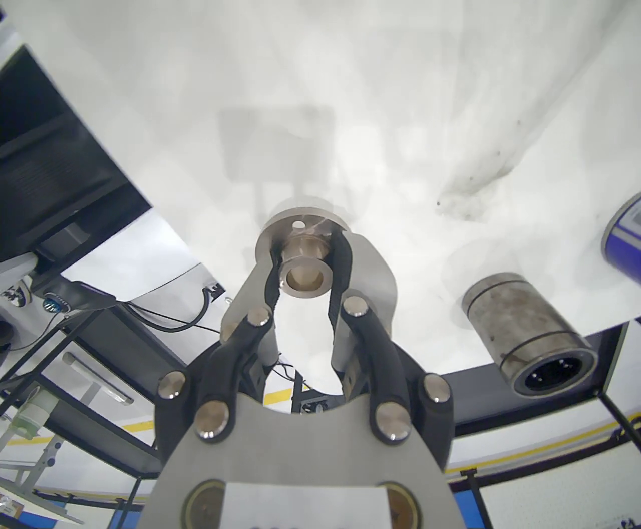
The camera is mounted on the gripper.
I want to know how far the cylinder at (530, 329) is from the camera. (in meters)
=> 0.134
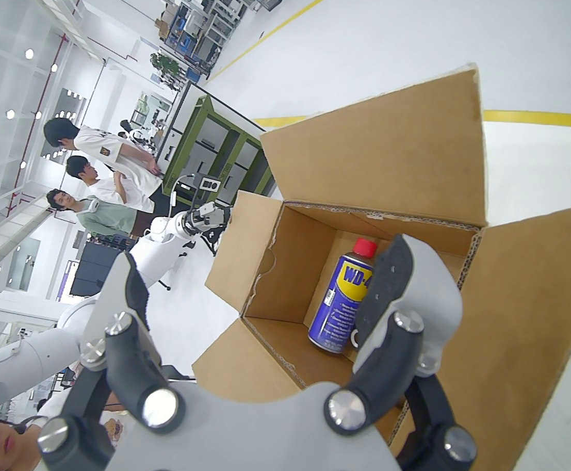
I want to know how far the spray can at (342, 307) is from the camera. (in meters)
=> 0.398
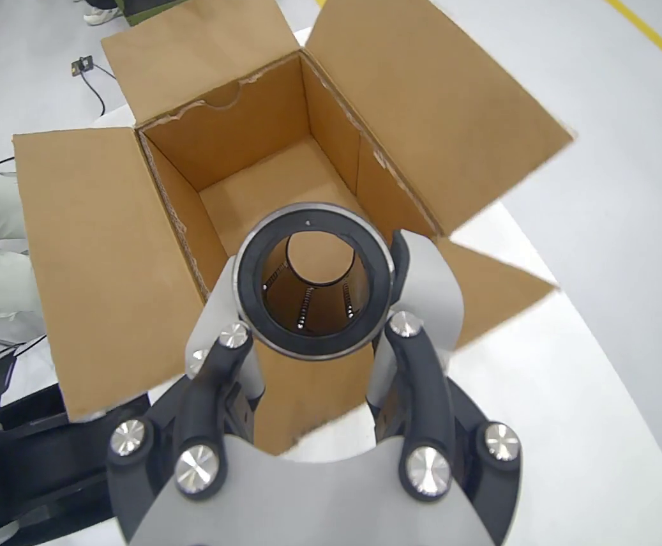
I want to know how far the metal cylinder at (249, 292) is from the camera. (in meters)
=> 0.099
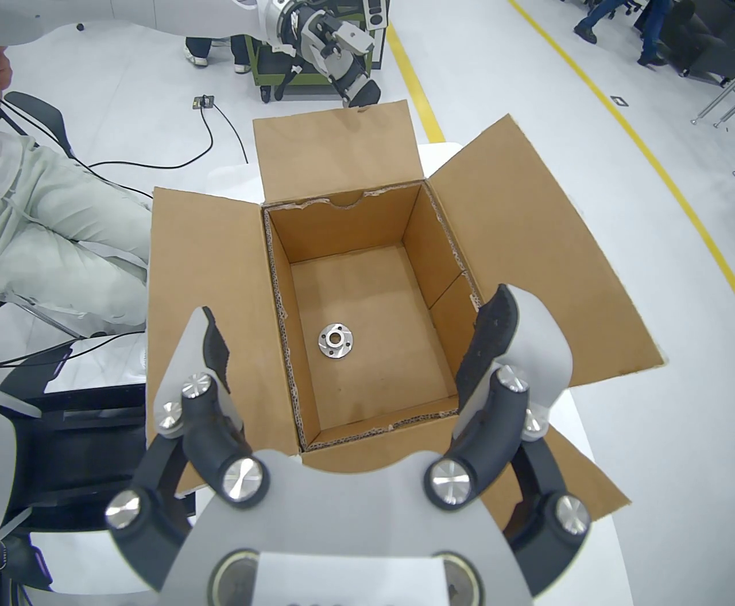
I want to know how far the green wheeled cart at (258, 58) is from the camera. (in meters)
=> 1.422
